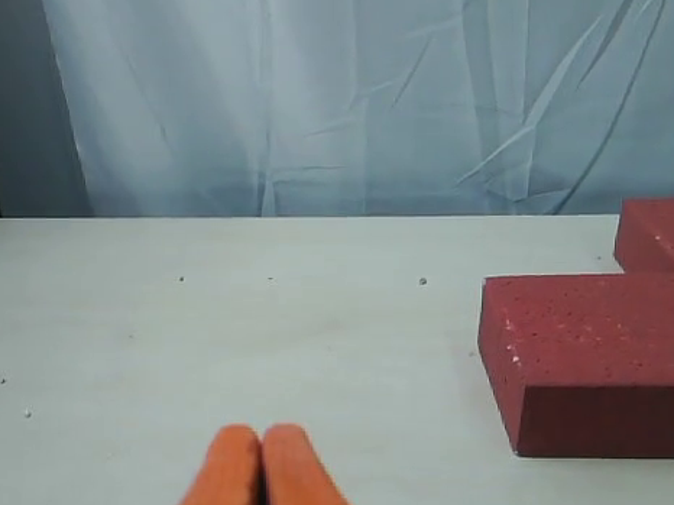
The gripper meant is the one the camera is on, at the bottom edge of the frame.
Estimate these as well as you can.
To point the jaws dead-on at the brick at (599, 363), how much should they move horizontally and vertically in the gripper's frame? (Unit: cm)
right: 18.1cm; down: 9.7cm

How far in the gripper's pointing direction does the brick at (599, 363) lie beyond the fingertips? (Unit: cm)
about 24.0cm

